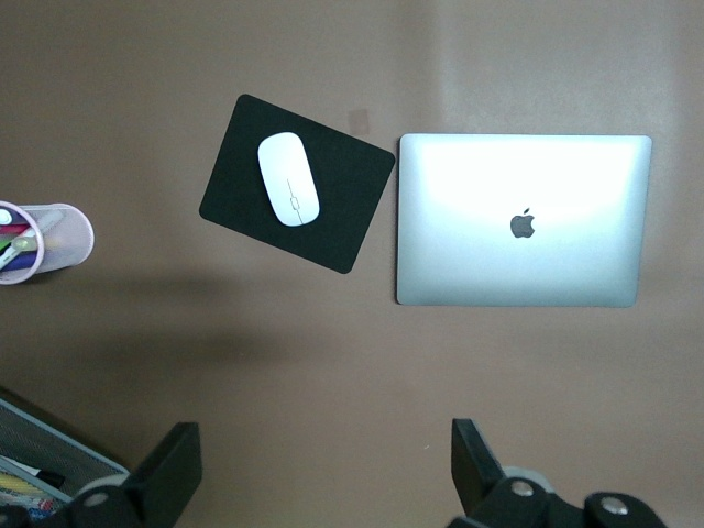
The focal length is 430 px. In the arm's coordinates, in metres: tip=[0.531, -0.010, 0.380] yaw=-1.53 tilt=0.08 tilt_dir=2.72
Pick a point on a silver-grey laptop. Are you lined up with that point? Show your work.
Silver-grey laptop: at (514, 220)
Spot straight below the gripper: (358, 268)
Gap right in the image ~ 0.191 m
Gap up in the image ~ 0.057 m
Image right, in the arm's axes = (cos(yaw), sin(yaw)) = (cos(-1.53), sin(-1.53)) = (0.041, -0.999)
Image up, in the arm's axes = (-sin(yaw), cos(yaw)) = (0.999, 0.041)
Move = gap right * image right + gap up * image up = 0.191 * (0.041, -0.999) + 0.057 * (0.999, 0.041) = (0.065, -0.188) m
New position = tip + move = (0.531, -0.010) + (0.065, -0.188) = (0.596, -0.198) m
Distance to move = sqrt(0.065**2 + (-0.188)**2) = 0.199 m
Lined up (within 0.02 m)? 0.199 >= 0.02, so no
